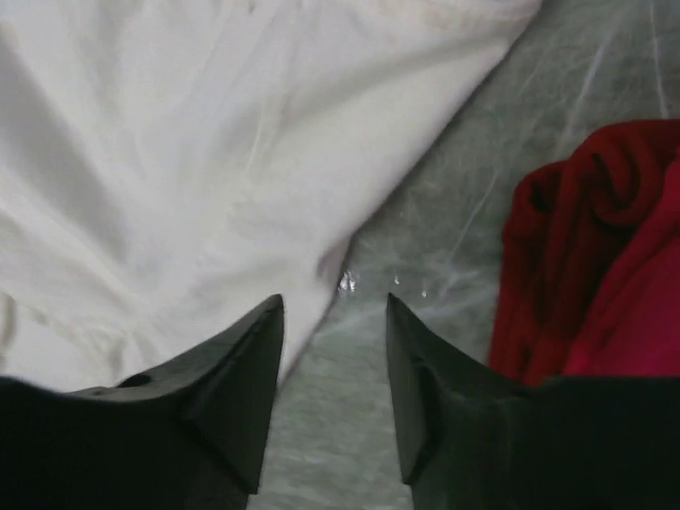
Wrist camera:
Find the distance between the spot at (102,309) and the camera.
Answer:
24.2 centimeters
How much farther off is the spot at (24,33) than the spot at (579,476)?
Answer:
17.1 centimeters
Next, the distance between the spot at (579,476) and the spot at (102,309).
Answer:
26.7 centimeters
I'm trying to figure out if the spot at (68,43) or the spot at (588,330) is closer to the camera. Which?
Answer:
the spot at (588,330)
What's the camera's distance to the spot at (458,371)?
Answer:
8.0 centimeters
